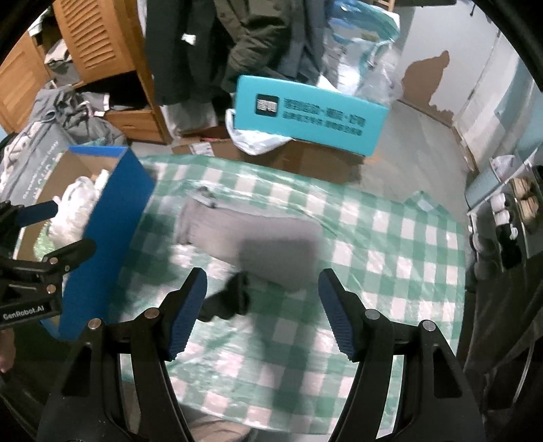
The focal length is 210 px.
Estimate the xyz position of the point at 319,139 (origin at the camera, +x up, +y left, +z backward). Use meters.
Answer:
(0.186, -0.131, -0.448)

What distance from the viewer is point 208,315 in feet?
0.845

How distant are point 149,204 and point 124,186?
75 mm

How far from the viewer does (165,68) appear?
40.2 cm

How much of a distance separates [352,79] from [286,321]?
0.496 metres

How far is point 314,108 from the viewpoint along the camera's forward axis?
0.395 meters

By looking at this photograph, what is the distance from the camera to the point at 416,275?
0.280m

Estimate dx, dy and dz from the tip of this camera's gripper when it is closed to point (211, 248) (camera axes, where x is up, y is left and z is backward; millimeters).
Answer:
(0, 67, -132)

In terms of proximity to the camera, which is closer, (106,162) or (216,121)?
(106,162)

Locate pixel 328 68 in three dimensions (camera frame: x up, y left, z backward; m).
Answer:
(0.333, -0.144, -0.358)

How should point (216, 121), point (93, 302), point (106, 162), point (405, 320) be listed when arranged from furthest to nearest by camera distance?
1. point (216, 121)
2. point (106, 162)
3. point (405, 320)
4. point (93, 302)

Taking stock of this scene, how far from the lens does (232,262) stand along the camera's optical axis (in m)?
0.270

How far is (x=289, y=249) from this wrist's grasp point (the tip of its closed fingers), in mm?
158

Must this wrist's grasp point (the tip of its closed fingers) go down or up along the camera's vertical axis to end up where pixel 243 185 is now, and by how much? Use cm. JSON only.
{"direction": "up", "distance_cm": 9.3}

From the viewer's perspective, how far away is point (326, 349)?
249 mm

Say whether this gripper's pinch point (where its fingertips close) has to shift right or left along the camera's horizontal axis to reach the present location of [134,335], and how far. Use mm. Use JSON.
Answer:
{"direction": "left", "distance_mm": 49}

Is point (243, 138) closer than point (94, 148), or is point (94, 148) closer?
point (94, 148)

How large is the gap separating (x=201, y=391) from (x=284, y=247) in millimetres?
241

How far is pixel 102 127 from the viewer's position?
713 millimetres

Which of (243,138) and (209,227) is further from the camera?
(243,138)

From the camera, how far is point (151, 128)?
2.505ft

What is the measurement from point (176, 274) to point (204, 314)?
72 millimetres

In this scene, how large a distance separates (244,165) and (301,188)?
0.343ft

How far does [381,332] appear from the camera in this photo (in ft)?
0.199

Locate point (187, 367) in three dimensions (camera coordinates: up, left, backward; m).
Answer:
(-0.205, 0.106, -0.225)

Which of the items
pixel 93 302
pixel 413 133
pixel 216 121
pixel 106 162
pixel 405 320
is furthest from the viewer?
pixel 413 133

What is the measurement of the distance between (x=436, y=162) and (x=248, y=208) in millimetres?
1226
